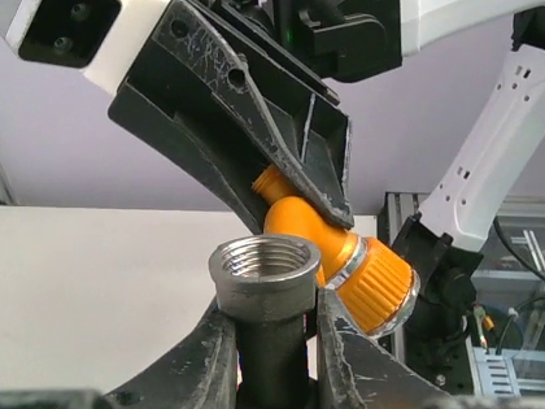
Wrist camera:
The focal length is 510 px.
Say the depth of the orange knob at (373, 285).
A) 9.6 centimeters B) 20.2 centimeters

B) 20.2 centimeters

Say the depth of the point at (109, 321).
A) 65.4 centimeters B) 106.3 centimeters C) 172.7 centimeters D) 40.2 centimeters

A) 65.4 centimeters

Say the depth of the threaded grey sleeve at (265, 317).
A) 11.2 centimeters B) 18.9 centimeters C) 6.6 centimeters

A) 11.2 centimeters

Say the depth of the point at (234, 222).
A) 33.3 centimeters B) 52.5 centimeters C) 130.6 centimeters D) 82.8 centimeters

D) 82.8 centimeters

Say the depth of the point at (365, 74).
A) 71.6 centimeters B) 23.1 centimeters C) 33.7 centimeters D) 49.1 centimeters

C) 33.7 centimeters

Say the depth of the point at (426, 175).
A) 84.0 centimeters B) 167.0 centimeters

A) 84.0 centimeters

